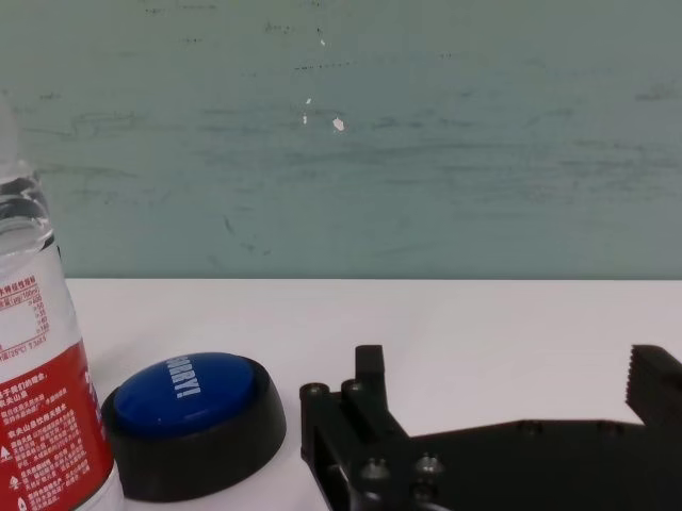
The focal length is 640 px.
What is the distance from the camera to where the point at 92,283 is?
1.894 feet

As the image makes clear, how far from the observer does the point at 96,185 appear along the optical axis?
0.560m

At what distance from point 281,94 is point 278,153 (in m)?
0.045

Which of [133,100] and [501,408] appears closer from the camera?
[501,408]

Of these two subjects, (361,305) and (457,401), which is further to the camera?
(361,305)

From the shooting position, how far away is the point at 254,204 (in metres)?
0.525

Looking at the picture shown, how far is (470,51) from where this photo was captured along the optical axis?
0.440 m

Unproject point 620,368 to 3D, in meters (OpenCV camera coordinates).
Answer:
(0.145, 0.056, 0.348)

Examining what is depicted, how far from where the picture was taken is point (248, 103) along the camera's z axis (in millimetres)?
496

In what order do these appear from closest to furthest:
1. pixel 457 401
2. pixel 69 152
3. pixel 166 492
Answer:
pixel 166 492 < pixel 457 401 < pixel 69 152

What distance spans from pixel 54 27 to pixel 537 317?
43.3 cm

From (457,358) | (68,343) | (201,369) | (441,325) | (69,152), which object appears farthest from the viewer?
(69,152)

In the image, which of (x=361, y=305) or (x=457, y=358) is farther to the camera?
(x=361, y=305)

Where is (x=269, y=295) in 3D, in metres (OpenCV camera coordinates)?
(-0.064, 0.024, 0.503)

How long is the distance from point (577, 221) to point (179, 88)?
31.7 cm

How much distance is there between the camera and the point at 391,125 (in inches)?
18.55

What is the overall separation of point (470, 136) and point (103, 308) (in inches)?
12.31

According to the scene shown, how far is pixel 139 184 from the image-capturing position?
21.57 inches

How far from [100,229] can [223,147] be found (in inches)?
5.81

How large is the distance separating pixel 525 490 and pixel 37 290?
0.169 m

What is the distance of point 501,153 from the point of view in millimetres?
457

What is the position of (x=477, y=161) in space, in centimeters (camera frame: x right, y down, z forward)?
(9.1, -7.4, 46.3)

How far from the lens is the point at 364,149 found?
1.586 feet
